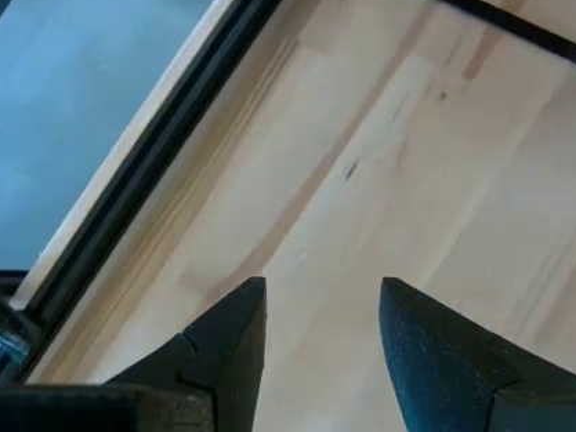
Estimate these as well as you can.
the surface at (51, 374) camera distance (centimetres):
30.5
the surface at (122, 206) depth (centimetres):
29.8
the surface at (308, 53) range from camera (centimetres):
30.6
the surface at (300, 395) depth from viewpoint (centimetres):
27.2
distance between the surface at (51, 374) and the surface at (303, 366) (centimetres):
17.6
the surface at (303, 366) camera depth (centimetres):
27.4
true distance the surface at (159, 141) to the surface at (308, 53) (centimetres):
11.7
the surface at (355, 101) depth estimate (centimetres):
29.4
